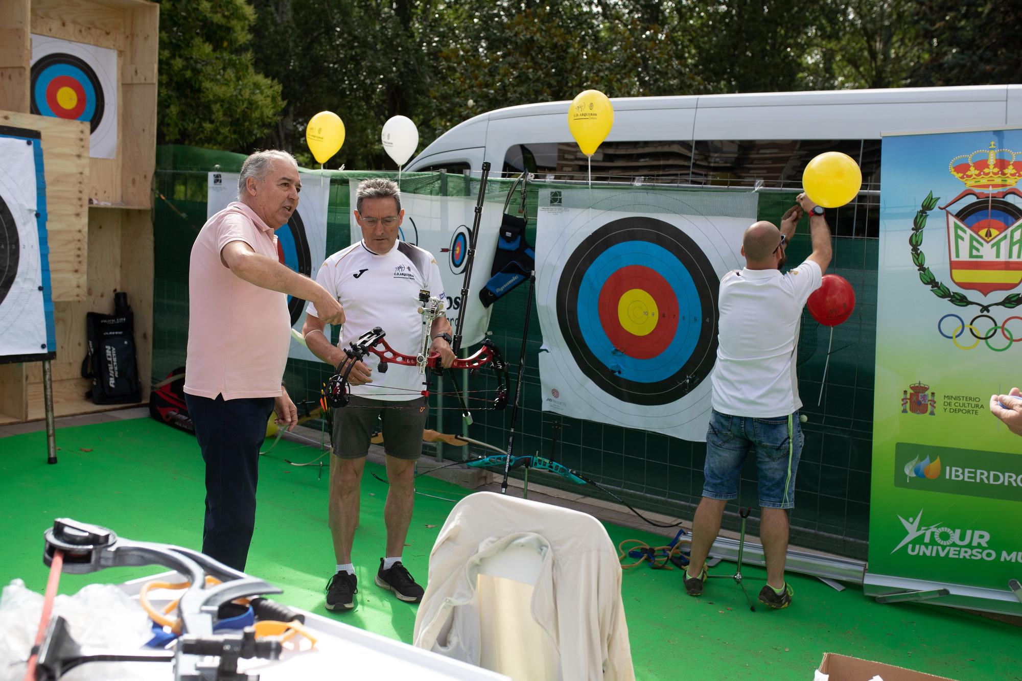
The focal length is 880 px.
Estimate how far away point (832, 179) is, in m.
3.795
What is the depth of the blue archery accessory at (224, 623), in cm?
149.7
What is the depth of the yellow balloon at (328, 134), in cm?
606.2
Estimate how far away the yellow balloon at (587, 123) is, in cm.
498.8
